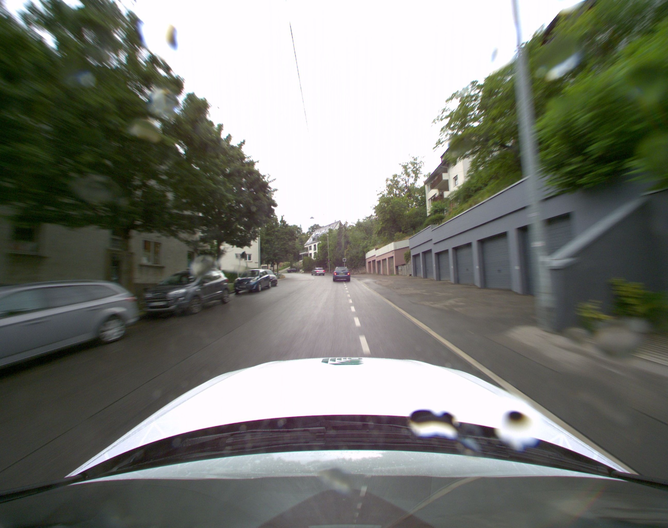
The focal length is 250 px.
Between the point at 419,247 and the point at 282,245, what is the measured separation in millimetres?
27819

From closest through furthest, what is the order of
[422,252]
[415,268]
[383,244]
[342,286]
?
[342,286] → [422,252] → [415,268] → [383,244]

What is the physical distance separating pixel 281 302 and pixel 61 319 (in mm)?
6170

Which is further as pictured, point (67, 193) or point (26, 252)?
point (26, 252)

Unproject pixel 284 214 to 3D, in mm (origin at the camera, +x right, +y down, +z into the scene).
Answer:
(-10298, -9023, 47354)

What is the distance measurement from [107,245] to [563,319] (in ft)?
58.8

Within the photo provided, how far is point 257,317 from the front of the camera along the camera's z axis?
23.6 ft

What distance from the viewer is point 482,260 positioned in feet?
43.2

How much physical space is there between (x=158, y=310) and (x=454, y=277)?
15598 millimetres

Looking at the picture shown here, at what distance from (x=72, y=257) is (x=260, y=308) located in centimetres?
925

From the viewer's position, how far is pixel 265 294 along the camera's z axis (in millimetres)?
14614

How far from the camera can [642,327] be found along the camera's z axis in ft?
17.1

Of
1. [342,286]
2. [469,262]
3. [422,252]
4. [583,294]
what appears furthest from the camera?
[422,252]

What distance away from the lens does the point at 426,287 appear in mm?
14170

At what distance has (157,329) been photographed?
6.75 metres

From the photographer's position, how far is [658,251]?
5478 millimetres

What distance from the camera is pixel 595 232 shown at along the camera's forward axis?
547 centimetres

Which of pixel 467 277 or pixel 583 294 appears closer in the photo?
pixel 583 294

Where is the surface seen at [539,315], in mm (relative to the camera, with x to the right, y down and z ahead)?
(4003, 1052, 4986)

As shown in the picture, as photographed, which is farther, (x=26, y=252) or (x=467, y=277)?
(x=467, y=277)

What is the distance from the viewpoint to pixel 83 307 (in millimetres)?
5120

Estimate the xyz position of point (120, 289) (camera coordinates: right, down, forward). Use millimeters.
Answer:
(-5518, 675, 6337)

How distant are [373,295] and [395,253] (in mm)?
20629
